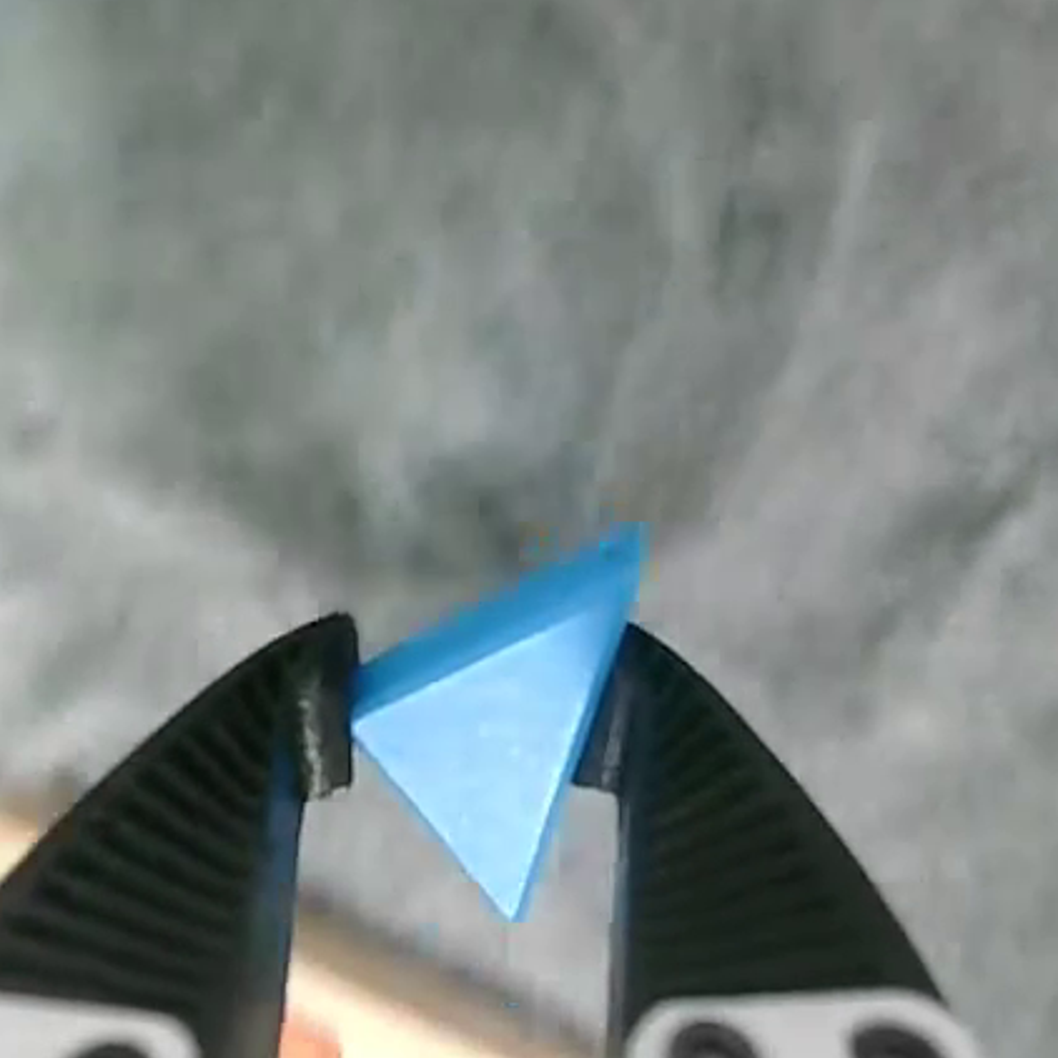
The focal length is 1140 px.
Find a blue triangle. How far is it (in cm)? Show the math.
Location: (495, 733)
Edges: (385, 654), (591, 727)
Size in pixels = √((591 - 385)² + (727 - 654)²) = 219 px
Actual size ≈ 2.2 cm
Distance from the camera = focal length × actual size / size in pixels = 1140 × 2.2 / 219 = 11.5 cm
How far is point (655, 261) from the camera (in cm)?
11.3
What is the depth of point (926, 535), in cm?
13.4
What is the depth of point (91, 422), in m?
0.121
